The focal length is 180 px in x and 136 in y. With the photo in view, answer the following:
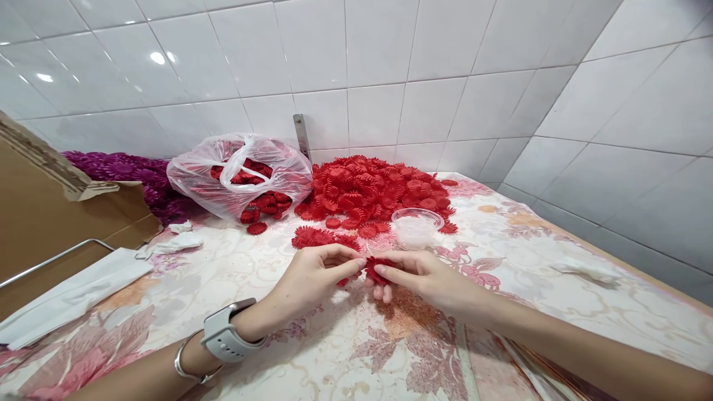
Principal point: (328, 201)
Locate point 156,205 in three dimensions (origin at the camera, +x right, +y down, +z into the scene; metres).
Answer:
(-0.405, 0.012, 0.416)

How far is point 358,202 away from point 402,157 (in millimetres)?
336

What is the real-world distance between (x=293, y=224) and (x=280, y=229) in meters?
0.028

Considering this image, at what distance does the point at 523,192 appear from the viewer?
0.566 m

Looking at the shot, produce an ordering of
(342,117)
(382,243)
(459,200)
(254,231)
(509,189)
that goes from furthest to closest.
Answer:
1. (509,189)
2. (342,117)
3. (459,200)
4. (254,231)
5. (382,243)

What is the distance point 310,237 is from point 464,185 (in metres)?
0.481

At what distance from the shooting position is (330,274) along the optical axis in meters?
0.175

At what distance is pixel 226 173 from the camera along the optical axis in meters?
0.290

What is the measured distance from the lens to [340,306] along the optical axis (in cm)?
21.3

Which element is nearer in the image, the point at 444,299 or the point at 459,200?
the point at 444,299

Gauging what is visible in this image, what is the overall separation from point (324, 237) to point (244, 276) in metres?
0.143

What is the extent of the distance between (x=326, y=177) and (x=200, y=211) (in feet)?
1.141

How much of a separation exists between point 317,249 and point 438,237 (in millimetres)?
233

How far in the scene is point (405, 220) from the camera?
0.286 meters

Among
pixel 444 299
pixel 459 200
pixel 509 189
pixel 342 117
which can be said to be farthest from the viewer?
pixel 509 189

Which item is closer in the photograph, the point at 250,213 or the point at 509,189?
the point at 250,213

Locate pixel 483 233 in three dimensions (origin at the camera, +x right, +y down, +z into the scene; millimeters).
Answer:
(273, 76, 311)

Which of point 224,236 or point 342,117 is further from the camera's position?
point 342,117

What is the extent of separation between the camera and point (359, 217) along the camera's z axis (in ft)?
1.118

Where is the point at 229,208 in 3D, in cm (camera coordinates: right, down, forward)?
(-20.8, 2.0, 36.8)

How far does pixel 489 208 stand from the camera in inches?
14.93

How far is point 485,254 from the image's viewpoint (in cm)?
26.8

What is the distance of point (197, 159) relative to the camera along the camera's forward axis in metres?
0.370
